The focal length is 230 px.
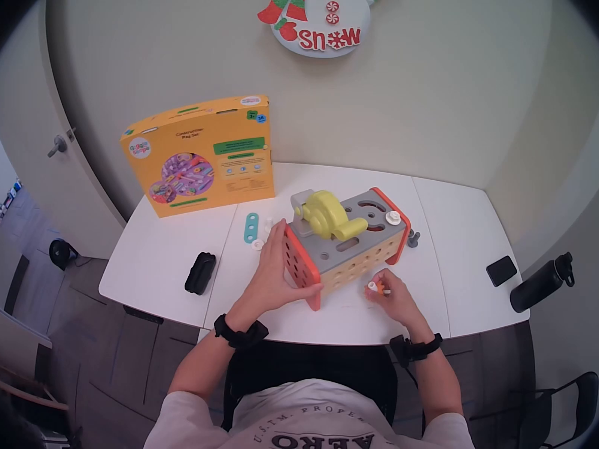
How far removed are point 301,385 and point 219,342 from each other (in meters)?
0.25

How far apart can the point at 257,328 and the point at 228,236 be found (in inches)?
11.77

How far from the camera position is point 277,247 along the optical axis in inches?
16.08

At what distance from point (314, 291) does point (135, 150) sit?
553mm

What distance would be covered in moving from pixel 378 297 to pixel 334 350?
197mm

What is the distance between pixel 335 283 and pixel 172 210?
54.2 centimetres

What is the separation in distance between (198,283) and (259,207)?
29.3 cm

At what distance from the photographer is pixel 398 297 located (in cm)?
41.1

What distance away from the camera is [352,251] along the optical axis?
1.384 feet

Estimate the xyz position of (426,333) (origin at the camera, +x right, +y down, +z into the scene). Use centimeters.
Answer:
(24.0, 20.6, 35.3)

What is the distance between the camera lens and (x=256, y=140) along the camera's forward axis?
54.7cm

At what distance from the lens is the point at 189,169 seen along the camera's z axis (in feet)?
1.86

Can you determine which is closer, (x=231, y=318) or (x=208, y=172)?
(x=231, y=318)

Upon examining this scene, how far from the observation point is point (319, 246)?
41.8 centimetres

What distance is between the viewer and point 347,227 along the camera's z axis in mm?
271

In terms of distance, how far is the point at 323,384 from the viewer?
44.8 cm

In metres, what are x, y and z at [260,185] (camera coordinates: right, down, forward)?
(-0.114, -0.116, 0.664)

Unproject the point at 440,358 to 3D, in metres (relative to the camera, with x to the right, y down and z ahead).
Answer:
(0.267, 0.253, 0.322)

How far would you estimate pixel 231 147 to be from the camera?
547 millimetres
